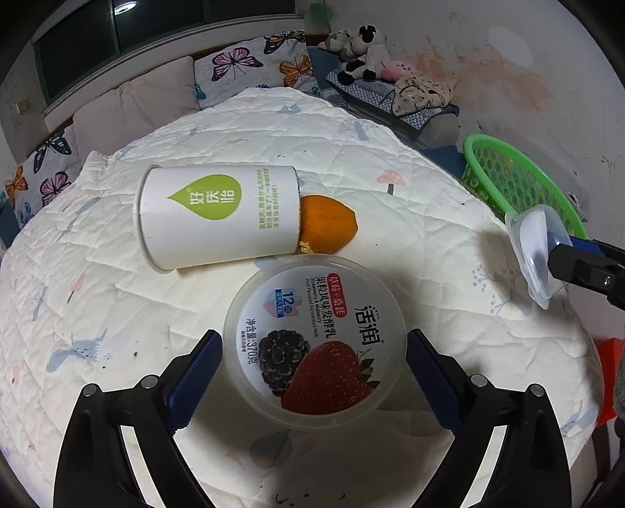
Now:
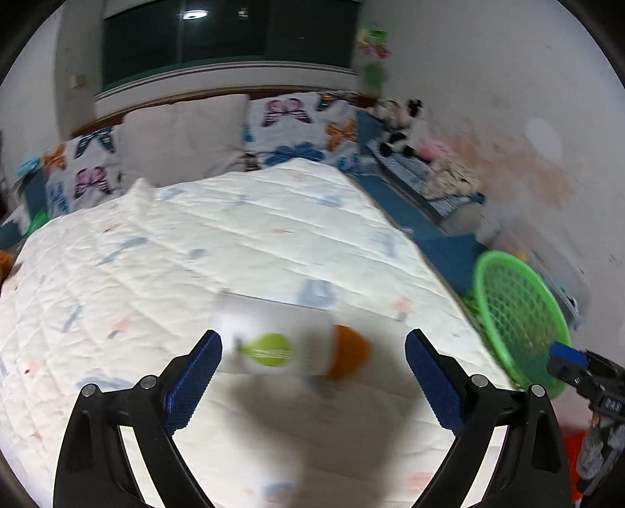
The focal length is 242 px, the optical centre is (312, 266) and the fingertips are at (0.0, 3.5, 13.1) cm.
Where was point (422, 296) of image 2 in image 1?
[410, 169]
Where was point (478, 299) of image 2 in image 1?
[476, 176]
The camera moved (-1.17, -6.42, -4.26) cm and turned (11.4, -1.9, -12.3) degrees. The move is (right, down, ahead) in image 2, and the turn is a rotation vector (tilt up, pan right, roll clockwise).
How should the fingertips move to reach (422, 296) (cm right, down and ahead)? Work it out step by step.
Match in image 1: (410, 169)
Lens distortion: too large to triangulate
Depth by eye ≈ 26.3 cm
Right of the camera ≈ 13.0 cm
Down from the camera ≈ 3.5 cm
From the fingertips = (right, down, depth) - fingertips = (13.0, 3.5, 26.3) - (0.0, 3.5, 13.1) = (13.0, 0.0, 13.2) cm
Between the fingers? no
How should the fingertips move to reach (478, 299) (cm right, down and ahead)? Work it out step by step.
Match in image 1: (476, 176)
Lens distortion: too large to triangulate
Depth by eye ≈ 25.5 cm
Right of the camera ≈ 21.4 cm
Down from the camera ≈ 4.3 cm
From the fingertips = (right, down, depth) - fingertips = (21.4, 4.3, 25.5) - (0.0, 3.5, 13.1) = (21.4, 0.8, 12.4) cm
Between the fingers? no
